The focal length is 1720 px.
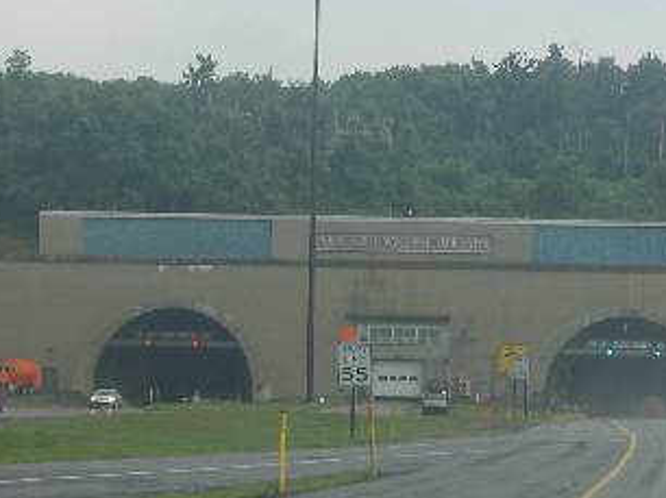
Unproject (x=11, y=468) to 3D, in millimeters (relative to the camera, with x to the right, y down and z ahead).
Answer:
(-5764, 3946, 31264)

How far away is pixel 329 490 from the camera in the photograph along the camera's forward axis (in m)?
25.9

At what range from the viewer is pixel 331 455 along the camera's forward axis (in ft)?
129

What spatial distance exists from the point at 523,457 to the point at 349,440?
34.6 ft

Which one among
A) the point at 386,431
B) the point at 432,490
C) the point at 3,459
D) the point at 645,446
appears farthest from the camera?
the point at 386,431

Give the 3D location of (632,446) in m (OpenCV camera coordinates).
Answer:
(7.67, 5.08, 43.89)

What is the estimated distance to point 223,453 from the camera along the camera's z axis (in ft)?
130

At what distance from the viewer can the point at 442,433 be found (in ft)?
186

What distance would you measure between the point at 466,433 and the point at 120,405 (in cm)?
2701

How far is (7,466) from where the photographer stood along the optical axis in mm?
31947

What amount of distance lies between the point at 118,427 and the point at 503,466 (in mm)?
16922

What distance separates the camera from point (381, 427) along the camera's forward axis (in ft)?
188

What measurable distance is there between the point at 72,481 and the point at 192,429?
2275 cm

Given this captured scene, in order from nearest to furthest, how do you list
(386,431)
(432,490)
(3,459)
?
(432,490) → (3,459) → (386,431)

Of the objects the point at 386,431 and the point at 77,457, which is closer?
the point at 77,457

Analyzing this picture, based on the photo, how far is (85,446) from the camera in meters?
38.8

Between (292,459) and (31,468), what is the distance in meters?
6.83

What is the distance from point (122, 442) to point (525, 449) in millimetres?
9860

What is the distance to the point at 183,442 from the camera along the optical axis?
1711 inches

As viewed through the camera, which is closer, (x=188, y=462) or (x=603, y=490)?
(x=603, y=490)

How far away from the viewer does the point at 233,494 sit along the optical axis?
24029mm

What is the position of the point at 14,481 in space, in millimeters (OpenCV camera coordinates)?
(-4976, 3635, 27184)

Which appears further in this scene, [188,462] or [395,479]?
[188,462]
